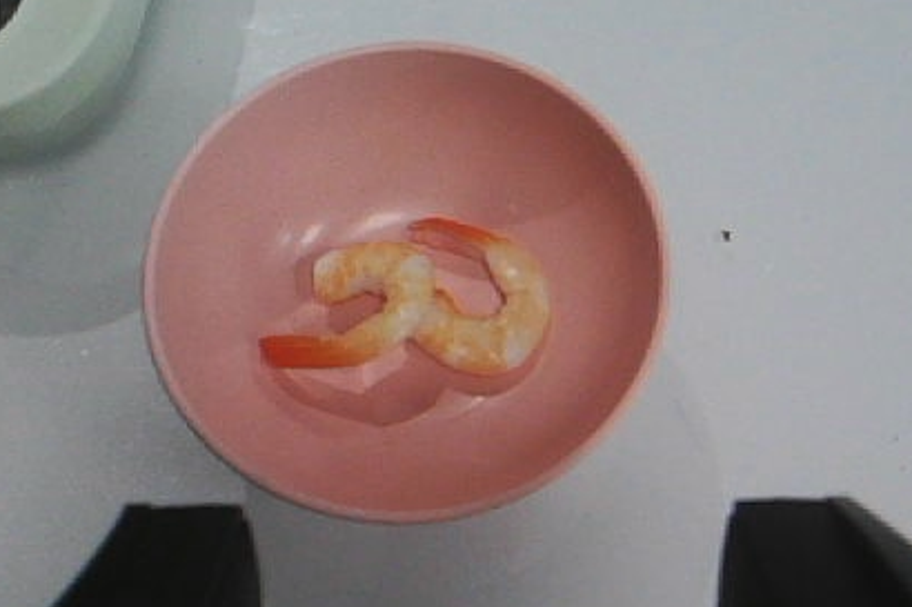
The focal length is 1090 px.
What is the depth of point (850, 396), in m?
0.33
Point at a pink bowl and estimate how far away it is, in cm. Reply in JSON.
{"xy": [365, 141], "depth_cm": 32.3}
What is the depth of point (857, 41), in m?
0.38
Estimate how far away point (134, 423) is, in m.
0.33
